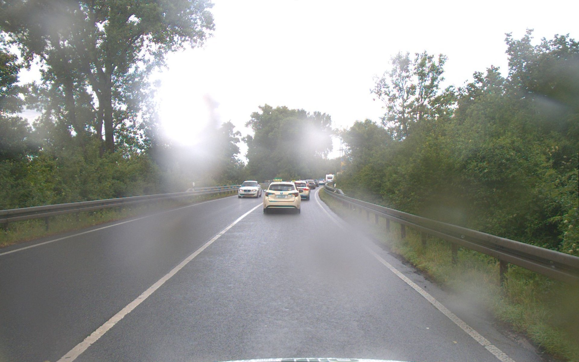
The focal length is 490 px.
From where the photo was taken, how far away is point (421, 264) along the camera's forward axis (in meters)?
8.84

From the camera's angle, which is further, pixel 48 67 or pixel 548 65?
pixel 48 67

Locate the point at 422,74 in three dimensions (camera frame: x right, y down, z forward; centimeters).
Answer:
(906, -700, 3454)

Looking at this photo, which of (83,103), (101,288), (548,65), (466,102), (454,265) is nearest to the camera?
(101,288)

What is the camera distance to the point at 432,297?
21.2 ft

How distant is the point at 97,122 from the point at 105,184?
2561 cm

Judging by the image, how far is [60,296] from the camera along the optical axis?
6.37 meters

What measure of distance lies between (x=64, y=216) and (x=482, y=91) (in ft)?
55.7

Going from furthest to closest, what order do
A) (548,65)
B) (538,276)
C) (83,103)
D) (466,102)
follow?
(83,103)
(466,102)
(548,65)
(538,276)

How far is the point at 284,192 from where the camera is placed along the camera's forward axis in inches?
870

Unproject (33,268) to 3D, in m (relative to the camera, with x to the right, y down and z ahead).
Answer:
(-4.50, 1.48, 8.39)

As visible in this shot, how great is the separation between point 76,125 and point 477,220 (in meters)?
42.4

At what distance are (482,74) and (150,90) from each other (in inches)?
1346

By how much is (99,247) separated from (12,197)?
26.6 feet

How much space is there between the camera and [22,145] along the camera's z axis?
2014cm

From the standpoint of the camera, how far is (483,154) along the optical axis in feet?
35.5

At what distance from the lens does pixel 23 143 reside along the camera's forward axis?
1850 centimetres

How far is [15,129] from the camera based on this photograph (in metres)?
17.8

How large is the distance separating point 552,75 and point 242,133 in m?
48.8

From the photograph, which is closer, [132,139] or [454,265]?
[454,265]

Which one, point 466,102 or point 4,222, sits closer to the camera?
point 4,222

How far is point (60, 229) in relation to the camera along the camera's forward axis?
44.8 ft

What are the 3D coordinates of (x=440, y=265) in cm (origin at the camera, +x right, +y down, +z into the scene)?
(242, 138, 808)
